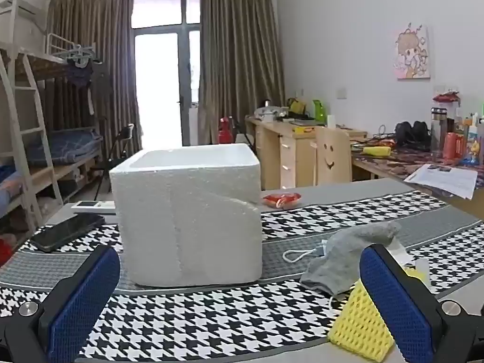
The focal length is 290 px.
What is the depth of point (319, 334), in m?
0.257
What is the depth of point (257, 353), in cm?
24.0
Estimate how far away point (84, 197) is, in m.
2.829
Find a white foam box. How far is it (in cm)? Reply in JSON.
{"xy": [188, 211], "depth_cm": 32.8}
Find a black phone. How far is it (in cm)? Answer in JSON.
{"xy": [52, 238], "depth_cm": 44.1}
